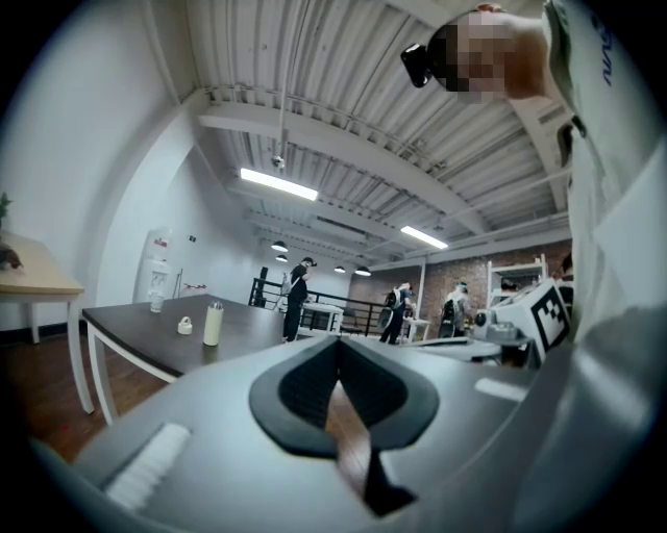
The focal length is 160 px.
**I want the one farther from the camera, the bottle at (214, 324) or pixel (434, 217).
1) pixel (434, 217) 2) the bottle at (214, 324)**
1

**How far does the camera sit from pixel (233, 217)?
1) 1649 cm 2) 174 cm 3) 779 cm 4) 369 cm**
4

**What is the depth value of pixel (226, 182)?
1) 190 cm 2) 133 cm 3) 272 cm**
3

**In this picture, how far from the camera is pixel (193, 204)?
1) 376 cm 2) 201 cm**
2

**Pick the nearer of pixel (194, 216) and pixel (471, 264).
1) pixel (471, 264) 2) pixel (194, 216)**
2

